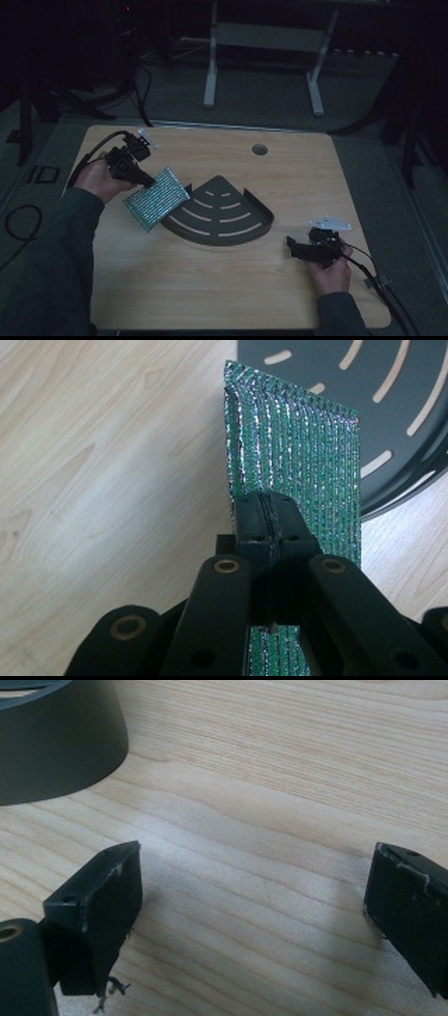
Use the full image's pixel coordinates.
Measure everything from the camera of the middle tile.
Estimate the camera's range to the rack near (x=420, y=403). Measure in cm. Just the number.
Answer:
25.2
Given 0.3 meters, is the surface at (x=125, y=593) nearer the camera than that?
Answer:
Yes.
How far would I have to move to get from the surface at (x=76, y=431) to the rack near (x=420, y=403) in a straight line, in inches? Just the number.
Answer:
11.4
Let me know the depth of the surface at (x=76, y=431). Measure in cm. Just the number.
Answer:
25.1
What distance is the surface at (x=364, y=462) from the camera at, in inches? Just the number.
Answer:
9.8
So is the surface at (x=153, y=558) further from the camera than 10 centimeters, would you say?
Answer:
Yes.
